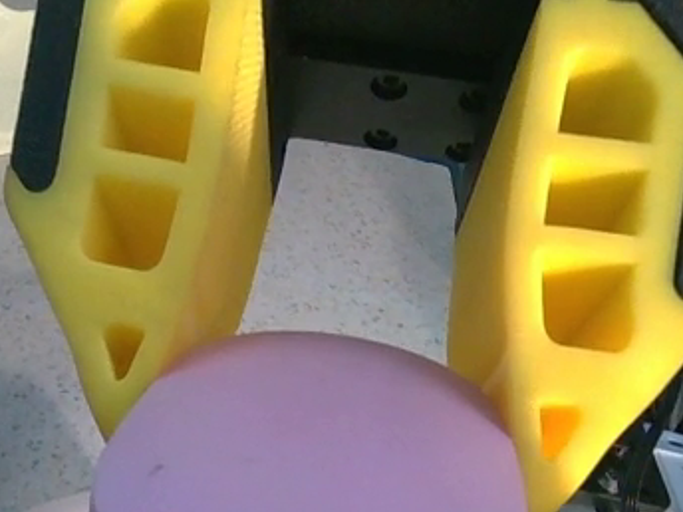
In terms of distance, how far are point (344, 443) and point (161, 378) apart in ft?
0.072

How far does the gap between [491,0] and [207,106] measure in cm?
5.5

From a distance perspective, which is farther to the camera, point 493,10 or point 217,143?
point 493,10

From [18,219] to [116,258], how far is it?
14 mm

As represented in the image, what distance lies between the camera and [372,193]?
58.9cm

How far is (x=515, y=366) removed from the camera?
0.280ft

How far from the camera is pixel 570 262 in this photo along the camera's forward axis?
8.9cm

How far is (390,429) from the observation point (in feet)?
0.259

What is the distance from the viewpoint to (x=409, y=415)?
8.1 centimetres

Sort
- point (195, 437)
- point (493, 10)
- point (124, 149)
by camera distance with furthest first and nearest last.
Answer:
point (493, 10), point (124, 149), point (195, 437)

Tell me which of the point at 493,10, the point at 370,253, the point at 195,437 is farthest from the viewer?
the point at 370,253

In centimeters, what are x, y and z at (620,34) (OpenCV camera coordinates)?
(3.2, -2.5, 9.1)

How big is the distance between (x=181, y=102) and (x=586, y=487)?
355 mm

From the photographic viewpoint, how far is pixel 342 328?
0.449 metres

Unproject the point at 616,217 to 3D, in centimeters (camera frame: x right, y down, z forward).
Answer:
(3.3, -0.4, 9.5)

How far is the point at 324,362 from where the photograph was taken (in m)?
0.088

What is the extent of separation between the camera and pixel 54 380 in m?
0.357

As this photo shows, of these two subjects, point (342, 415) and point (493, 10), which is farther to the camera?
point (493, 10)

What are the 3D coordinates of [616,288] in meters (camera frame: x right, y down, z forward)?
(0.032, 0.004, 0.091)

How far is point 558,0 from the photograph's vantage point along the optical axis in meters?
0.091

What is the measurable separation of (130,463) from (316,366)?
0.024m

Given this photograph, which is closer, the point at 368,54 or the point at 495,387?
the point at 495,387

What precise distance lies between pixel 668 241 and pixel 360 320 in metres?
0.374
